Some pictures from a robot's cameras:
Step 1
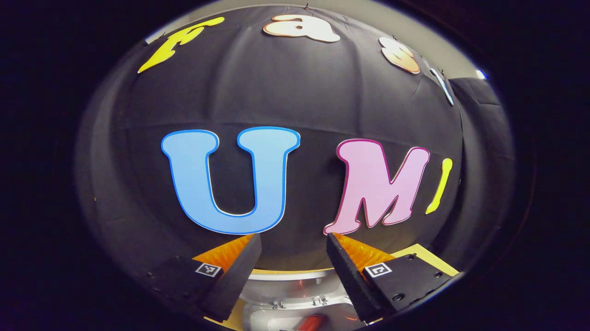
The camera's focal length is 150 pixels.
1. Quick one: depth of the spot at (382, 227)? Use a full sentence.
The spot at (382, 227) has a depth from the camera of 40.6 centimeters.
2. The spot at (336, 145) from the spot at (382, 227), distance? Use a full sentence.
The Euclidean distance from the spot at (336, 145) to the spot at (382, 227) measures 36.8 centimeters.
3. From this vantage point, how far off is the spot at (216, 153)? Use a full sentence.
Looking through the camera, the spot at (216, 153) is about 28.2 centimeters away.
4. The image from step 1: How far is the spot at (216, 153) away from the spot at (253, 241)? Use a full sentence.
The spot at (216, 153) and the spot at (253, 241) sit about 23.8 centimeters from each other.
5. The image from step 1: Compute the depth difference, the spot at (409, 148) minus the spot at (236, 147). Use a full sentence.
The depth of the spot at (409, 148) exceeds that of the spot at (236, 147) by 5.3 centimeters.
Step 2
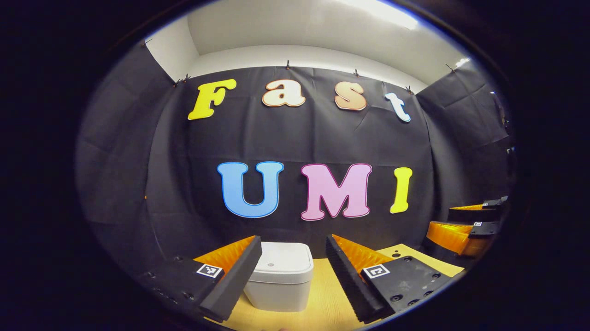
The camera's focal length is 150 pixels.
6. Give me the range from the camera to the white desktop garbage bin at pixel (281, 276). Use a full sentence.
Along the camera's viewing axis, the white desktop garbage bin at pixel (281, 276) is 24.5 centimeters out.
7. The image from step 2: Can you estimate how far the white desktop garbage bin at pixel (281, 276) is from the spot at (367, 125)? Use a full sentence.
The distance separating the spot at (367, 125) and the white desktop garbage bin at pixel (281, 276) is roughly 84.0 centimeters.
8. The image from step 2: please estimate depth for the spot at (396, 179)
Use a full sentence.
The spot at (396, 179) lies at roughly 68.1 centimeters from the camera.
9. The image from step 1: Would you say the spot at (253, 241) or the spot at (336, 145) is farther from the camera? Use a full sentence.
Ranking the spot at (253, 241) and the spot at (336, 145) by depth, the farther comes out as the spot at (336, 145).
